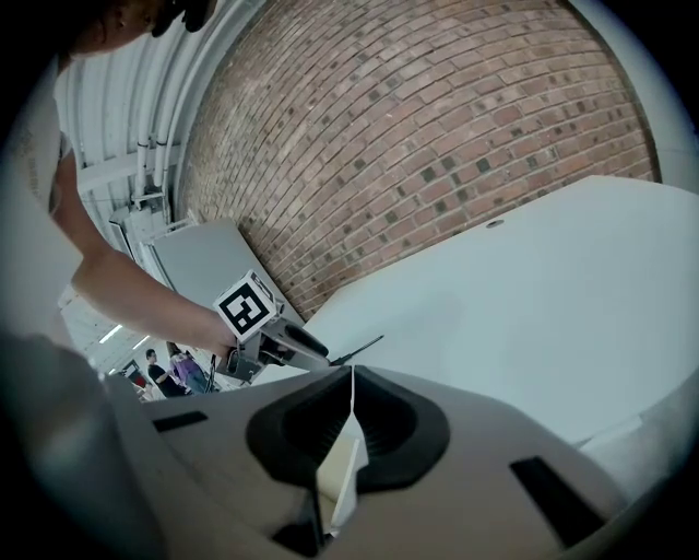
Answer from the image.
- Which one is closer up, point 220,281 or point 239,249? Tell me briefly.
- Point 220,281, I think.
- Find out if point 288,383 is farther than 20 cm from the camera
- no
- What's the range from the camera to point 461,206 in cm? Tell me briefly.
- Looks like 47.6 cm.
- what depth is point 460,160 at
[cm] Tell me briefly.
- Its depth is about 40.6 cm.
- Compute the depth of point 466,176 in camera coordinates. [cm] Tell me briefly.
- Around 42.2 cm.
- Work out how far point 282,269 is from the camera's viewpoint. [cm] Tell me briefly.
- Somewhere near 99.9 cm.
